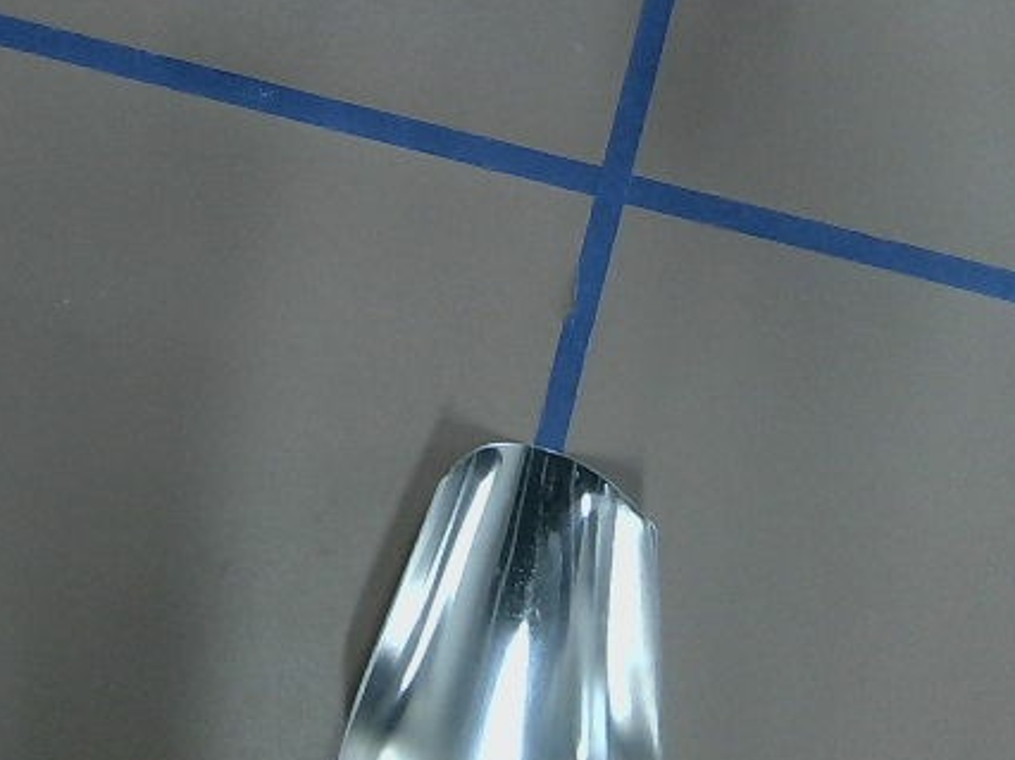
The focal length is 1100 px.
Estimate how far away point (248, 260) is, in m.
0.36
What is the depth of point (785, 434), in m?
0.36
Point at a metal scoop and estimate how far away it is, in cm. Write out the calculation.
Location: (513, 649)
Endpoints: (380, 628), (658, 628)
Span in the image = 658 - 380 = 278 px
Real span ≈ 8.7 cm
Distance from the camera = focal length * real span / span in the image = 1100 * 8.7 / 278 = 34.4 cm
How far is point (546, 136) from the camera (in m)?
0.36
